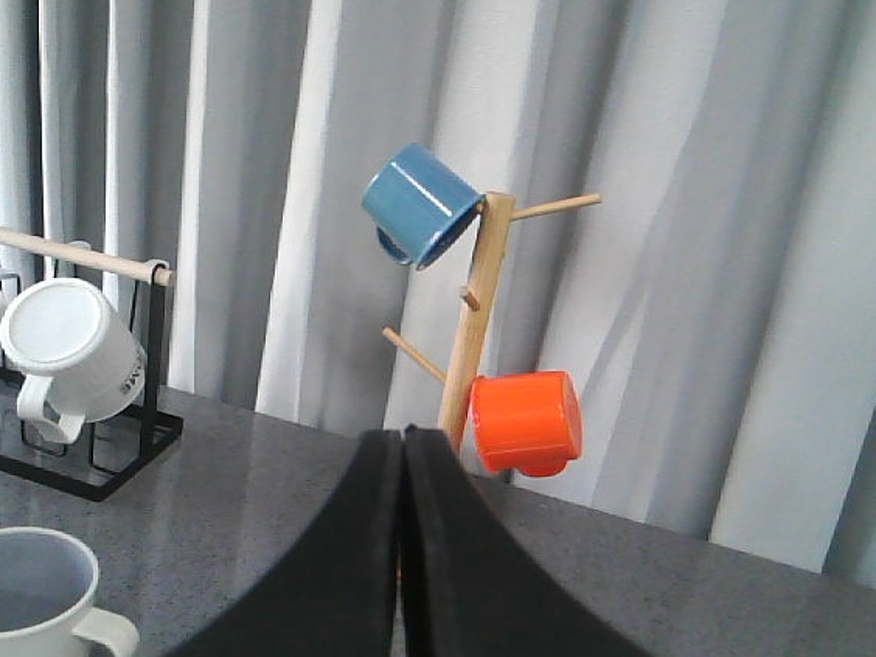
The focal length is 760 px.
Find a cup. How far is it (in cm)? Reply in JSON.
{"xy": [66, 334], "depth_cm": 54.9}
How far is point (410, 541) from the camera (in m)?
0.09
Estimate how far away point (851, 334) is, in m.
0.60
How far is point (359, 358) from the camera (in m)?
0.78
